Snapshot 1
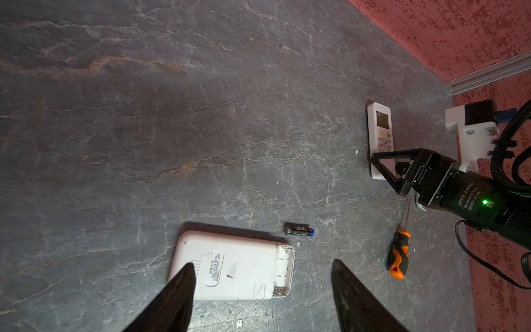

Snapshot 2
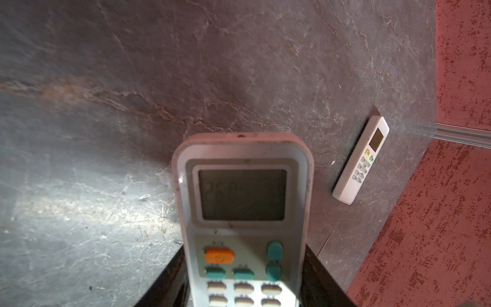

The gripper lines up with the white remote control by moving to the right.
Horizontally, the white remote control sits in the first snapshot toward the right.
